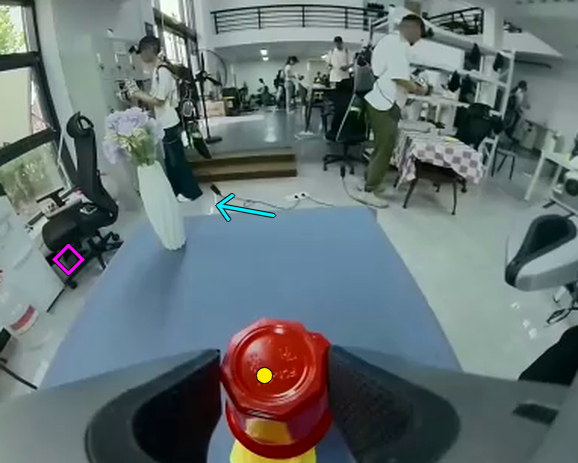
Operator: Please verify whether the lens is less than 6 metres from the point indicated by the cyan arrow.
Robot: yes
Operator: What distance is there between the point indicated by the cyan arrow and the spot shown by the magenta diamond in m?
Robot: 1.49 metres
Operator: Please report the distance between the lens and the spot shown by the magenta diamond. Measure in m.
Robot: 1.38 metres
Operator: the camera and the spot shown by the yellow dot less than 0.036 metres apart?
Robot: no
